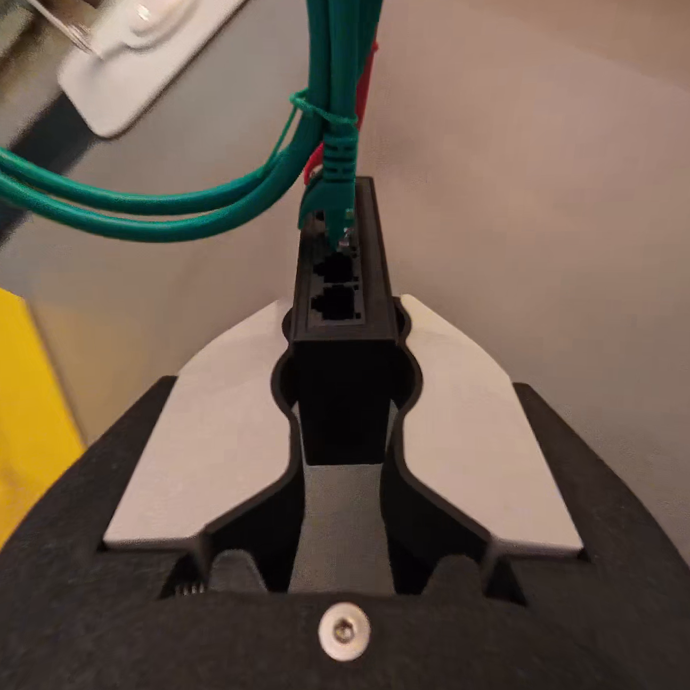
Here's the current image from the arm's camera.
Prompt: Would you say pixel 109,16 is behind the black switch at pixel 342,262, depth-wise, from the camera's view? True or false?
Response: True.

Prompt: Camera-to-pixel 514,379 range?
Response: ~17.1 cm.

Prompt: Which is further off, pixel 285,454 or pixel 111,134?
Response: Pixel 111,134.

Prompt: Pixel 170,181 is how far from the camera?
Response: ~29.9 cm.

